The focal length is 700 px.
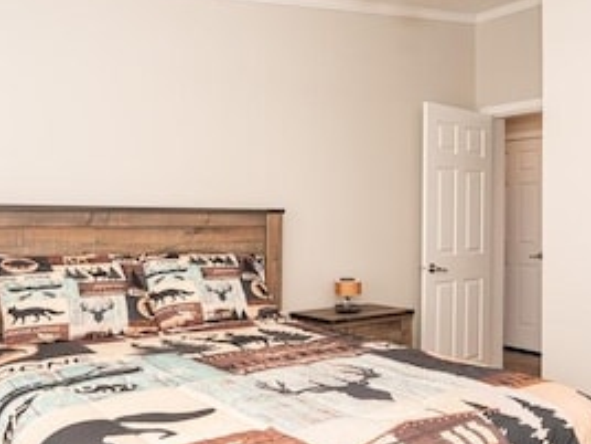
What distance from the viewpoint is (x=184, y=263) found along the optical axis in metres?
3.42

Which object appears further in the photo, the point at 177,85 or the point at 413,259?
the point at 413,259

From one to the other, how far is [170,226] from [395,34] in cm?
192

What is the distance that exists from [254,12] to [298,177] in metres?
0.97

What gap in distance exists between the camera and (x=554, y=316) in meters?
3.20

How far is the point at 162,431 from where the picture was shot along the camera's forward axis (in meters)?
1.70

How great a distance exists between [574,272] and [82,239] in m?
2.33

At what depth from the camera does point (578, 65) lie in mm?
3107

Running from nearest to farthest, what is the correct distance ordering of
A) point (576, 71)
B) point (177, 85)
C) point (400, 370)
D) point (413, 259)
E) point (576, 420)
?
point (576, 420), point (400, 370), point (576, 71), point (177, 85), point (413, 259)

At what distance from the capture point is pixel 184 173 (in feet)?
12.4

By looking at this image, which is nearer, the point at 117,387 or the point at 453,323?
the point at 117,387

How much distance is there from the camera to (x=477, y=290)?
4.57 meters

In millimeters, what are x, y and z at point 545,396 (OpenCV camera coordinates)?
(737, 512, 1996)

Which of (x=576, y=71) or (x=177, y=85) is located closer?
(x=576, y=71)

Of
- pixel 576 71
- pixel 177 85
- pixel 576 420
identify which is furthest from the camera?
pixel 177 85

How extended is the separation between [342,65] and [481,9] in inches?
39.9

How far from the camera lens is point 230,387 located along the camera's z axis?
6.92ft

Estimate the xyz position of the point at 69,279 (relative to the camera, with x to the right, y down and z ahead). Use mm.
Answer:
(-992, 255, 3138)

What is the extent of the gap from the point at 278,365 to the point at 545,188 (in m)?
1.62

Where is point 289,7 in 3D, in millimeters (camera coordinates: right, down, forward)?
(-24, -1238, 4070)

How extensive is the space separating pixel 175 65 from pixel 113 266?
116 centimetres

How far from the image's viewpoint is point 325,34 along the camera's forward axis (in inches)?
165

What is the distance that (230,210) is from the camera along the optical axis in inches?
150
